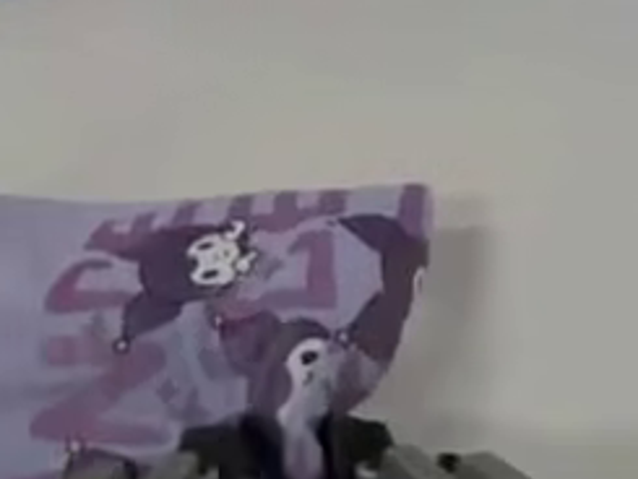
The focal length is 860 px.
Farther one, the surface at x=462, y=318 or the surface at x=615, y=48?
Answer: From the camera's viewpoint, the farther of the surface at x=462, y=318 and the surface at x=615, y=48 is the surface at x=615, y=48.
How far away from the viewer does the surface at x=462, y=149 sit? No need to be exact.
Answer: The surface at x=462, y=149 sits 308 mm from the camera.
Please compare the surface at x=430, y=423 and the surface at x=16, y=399 and say which is nearer to the camera.
Answer: Between the surface at x=430, y=423 and the surface at x=16, y=399, the one that comes first in depth is the surface at x=430, y=423.
Along the viewing direction, how far away is the surface at x=457, y=352? No need to be exact.
Answer: The distance from the camera to the surface at x=457, y=352 comes out to 236 mm.
Measure the surface at x=16, y=399 to the surface at x=462, y=318, straight line. No need to be exact.
Answer: The estimated distance from the surface at x=462, y=318 to the surface at x=16, y=399 is 142 mm.
